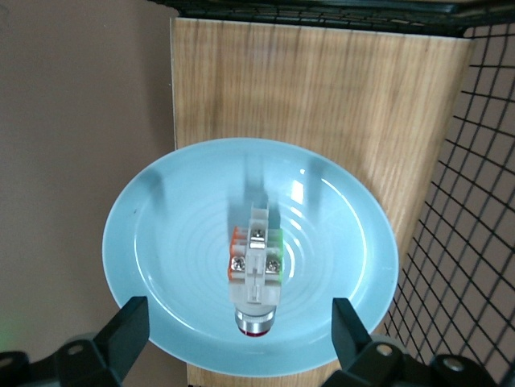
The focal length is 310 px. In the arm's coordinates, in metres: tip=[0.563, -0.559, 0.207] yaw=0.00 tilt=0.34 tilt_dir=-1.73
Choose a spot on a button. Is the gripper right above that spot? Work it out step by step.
Button: pixel (256, 270)
Going straight down, the gripper lands at: (242, 297)
Gap right in the picture: about 0.008 m
Gap up in the picture: about 0.019 m
Picture right, in the arm's axes = (cos(yaw), sin(yaw)) = (cos(0.00), sin(0.00)) = (1.000, 0.000)
Picture up, in the arm's axes = (-sin(yaw), cos(yaw)) = (0.000, 1.000)
Move = gap right * picture right + gap up * picture up = 0.008 * (1.000, 0.000) + 0.019 * (0.000, 1.000) = (0.008, 0.019) m
Goal = tip + move = (0.563, -0.559) + (0.008, 0.019) = (0.571, -0.540) m
Distance to move = sqrt(0.008^2 + 0.019^2) = 0.021 m
Lined up (within 0.02 m)? 0.021 >= 0.02, so no
